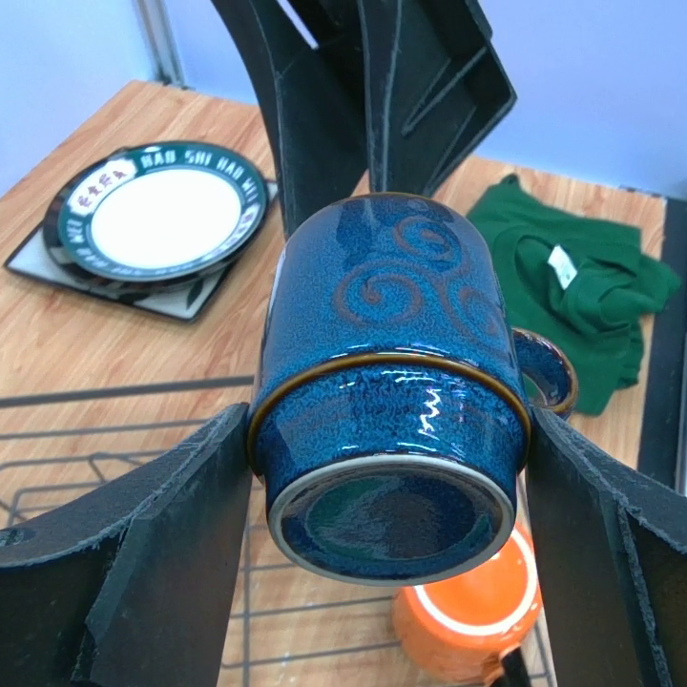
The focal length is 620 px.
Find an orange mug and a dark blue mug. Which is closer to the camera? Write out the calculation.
Orange mug: at (464, 616), depth ≈ 33.1 cm
Dark blue mug: at (387, 440), depth ≈ 11.0 cm
Depths: 11.0 < 33.1
Closer to the camera: dark blue mug
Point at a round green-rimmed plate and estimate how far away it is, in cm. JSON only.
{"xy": [154, 216], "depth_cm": 63.5}
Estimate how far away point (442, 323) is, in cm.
12.4
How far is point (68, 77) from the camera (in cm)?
72.5
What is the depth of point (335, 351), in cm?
12.0
